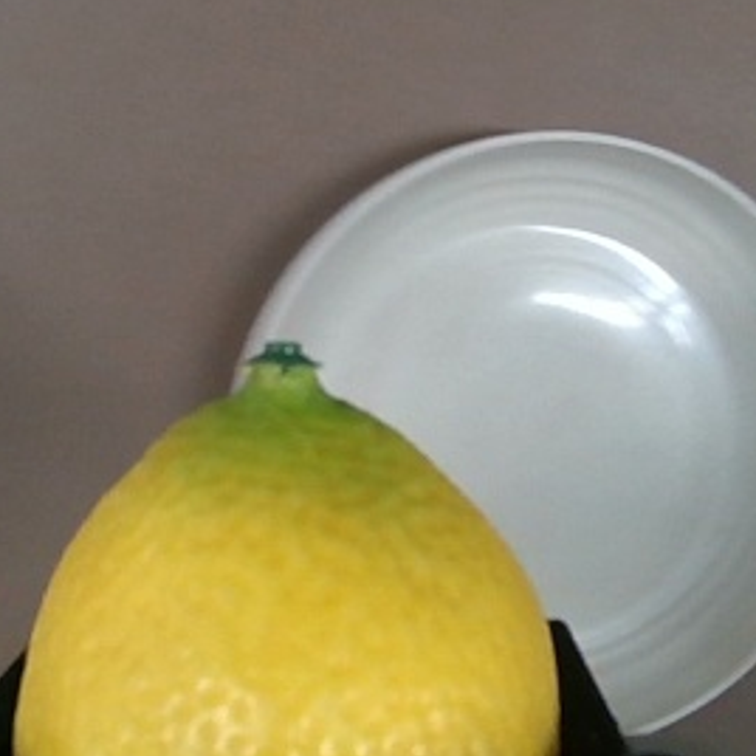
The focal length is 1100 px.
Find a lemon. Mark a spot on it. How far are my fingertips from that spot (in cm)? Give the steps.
Where the fingertips would meet: pixel (309, 696), depth ≈ 16.4 cm
Lemon: pixel (286, 729), depth ≈ 9.9 cm
Forward = object depth - fingertip depth = 9.9 - 16.4 = -6.5 cm
Right of the fingertips ≈ 0.2 cm
Down from the fingertips ≈ -2.2 cm
Total distance = √(forward² + right² + down²) = √((-6.5)² + 0.2² + (-2.2)²) = 6.9 cm
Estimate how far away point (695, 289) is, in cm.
35.1
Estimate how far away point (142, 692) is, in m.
0.102
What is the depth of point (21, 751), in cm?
11.3
